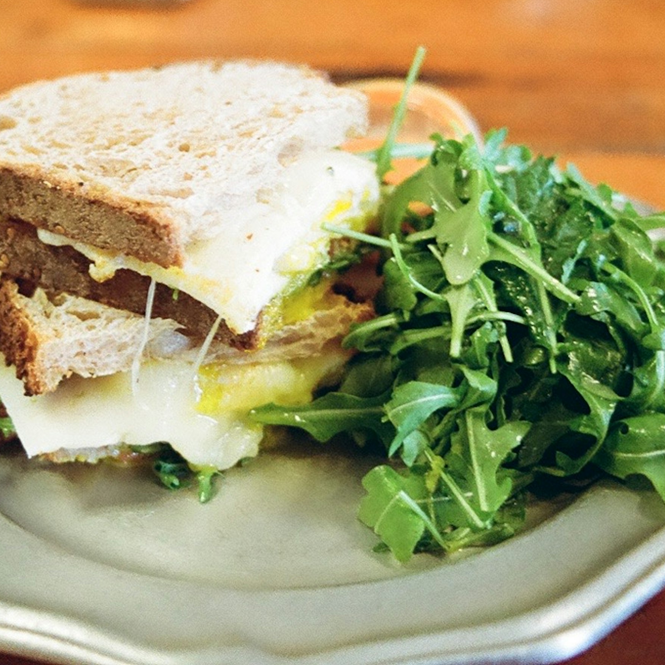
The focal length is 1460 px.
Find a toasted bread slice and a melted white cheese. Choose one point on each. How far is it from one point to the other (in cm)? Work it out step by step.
Toasted bread slice: at (143, 148), depth ~ 41.6 cm
Melted white cheese: at (158, 406), depth ~ 38.2 cm
Gap across the image ~ 6.8 cm
Depth gap = 41.6 - 38.2 = 3.4 cm
Straight-line distance = sqrt(gap across the image**2 + depth gap**2) = sqrt(6.8**2 + 3.4**2) = 7.6 cm
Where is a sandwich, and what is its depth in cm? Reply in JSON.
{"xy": [159, 252], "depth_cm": 37.7}
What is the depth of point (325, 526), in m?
0.359
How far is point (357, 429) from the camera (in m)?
0.376
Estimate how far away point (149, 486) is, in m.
0.376
